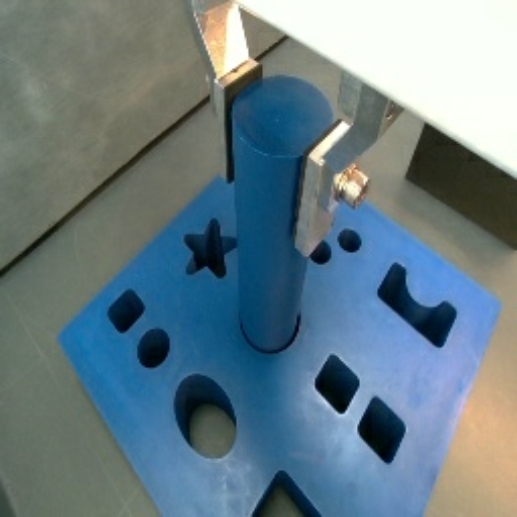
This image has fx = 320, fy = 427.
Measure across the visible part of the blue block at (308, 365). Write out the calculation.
Real span: about 26.9 cm
Edge pixels: (66, 326), (467, 392)
Span in pixels = sqrt((467 - 66)^2 + (392 - 326)^2) = 406 px
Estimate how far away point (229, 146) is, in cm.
14.2
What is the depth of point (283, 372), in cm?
20.5
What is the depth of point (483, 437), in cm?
23.1
